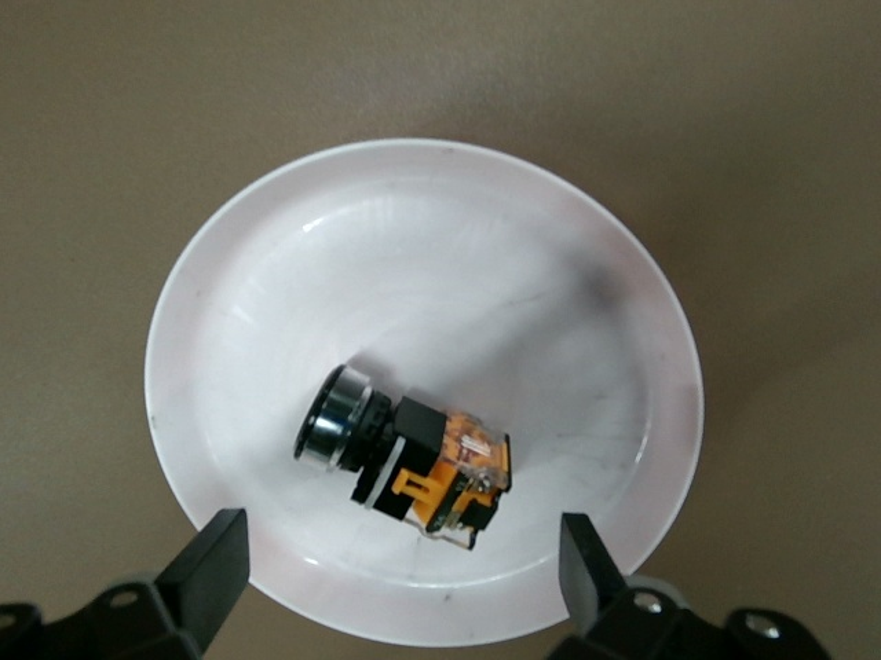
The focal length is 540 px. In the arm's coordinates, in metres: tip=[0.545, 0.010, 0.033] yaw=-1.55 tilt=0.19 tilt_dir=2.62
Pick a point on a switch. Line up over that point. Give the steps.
Switch: at (413, 461)
Going straight down, the gripper lands at: (411, 516)
Error right in the image ≈ 0.000 m
Error up in the image ≈ 0.020 m
Image right, in the arm's axes = (cos(yaw), sin(yaw)) = (cos(-1.55), sin(-1.55)) = (0.021, -1.000)
Image up, in the arm's axes = (-sin(yaw), cos(yaw)) = (1.000, 0.021)
Move = error right * image right + error up * image up = 0.000 * (0.021, -1.000) + 0.020 * (1.000, 0.021) = (0.020, 0.000) m
Target = tip + move = (0.545, 0.010) + (0.020, 0.000) = (0.565, 0.010) m
Distance to move = sqrt(0.020^2 + 0.000^2) = 0.02000 m
Lined up before moving (within 0.02 m)? 0.02000 >= 0.02, so no
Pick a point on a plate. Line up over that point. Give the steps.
Plate: at (551, 275)
Going straight down, the gripper lands at: (411, 516)
Error right in the image ≈ 0.044 m
Error up in the image ≈ 0.072 m
Image right, in the arm's axes = (cos(yaw), sin(yaw)) = (cos(-1.55), sin(-1.55)) = (0.021, -1.000)
Image up, in the arm's axes = (-sin(yaw), cos(yaw)) = (1.000, 0.021)
Move = error right * image right + error up * image up = 0.044 * (0.021, -1.000) + 0.072 * (1.000, 0.021) = (0.073, -0.042) m
Target = tip + move = (0.545, 0.010) + (0.073, -0.042) = (0.618, -0.032) m
Distance to move = sqrt(0.073^2 + (-0.042)^2) = 0.084 m
Lined up before moving (within 0.02 m)? 0.084 >= 0.02, so no
